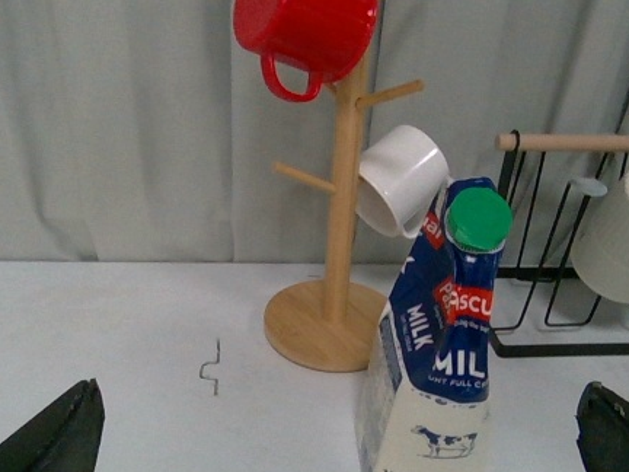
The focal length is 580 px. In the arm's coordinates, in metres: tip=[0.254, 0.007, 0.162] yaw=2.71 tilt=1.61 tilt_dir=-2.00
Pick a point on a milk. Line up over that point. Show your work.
Milk: pixel (430, 370)
Where the gripper would land: below the image
Error right in the image ≈ 0.077 m
Error up in the image ≈ 0.163 m
Image right, in the arm's axes = (cos(yaw), sin(yaw)) = (cos(2.71), sin(2.71)) = (-0.908, 0.418)
Image up, in the arm's axes = (-sin(yaw), cos(yaw)) = (-0.418, -0.908)
Move = error right × image right + error up × image up = 0.077 × (-0.908, 0.418) + 0.163 × (-0.418, -0.908) = (-0.138, -0.116) m
Goal = tip + move = (0.254, 0.007) + (-0.138, -0.116) = (0.116, -0.109) m
Distance to move = √((-0.138)² + (-0.116)²) = 0.180 m
Lined up already (within 0.02 m)? 0.180 ≥ 0.02, so no
